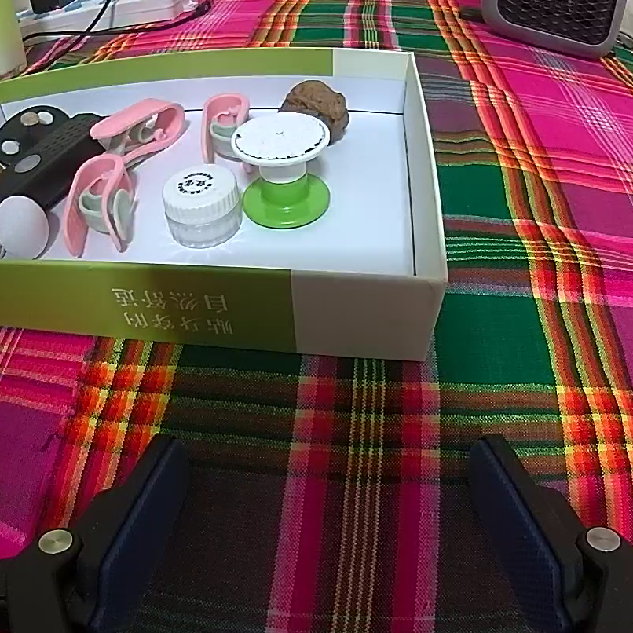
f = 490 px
> Where would you grab the white lid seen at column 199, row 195, its right or left side, to pull it in toward the middle of the image?
right
> For someone behind the camera facing the same way, is the white lid on their right-hand side?
no
